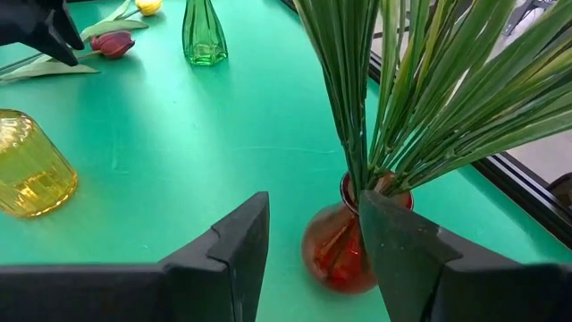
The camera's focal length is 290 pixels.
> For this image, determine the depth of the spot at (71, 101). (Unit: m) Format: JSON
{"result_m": 0.356}
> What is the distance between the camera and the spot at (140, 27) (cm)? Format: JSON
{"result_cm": 47.8}
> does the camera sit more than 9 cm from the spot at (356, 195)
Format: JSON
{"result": true}
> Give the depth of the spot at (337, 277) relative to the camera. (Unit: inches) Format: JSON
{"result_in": 8.4}
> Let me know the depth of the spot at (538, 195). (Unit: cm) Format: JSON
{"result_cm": 28.2}
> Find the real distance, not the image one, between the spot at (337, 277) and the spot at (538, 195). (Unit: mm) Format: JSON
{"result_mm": 228}
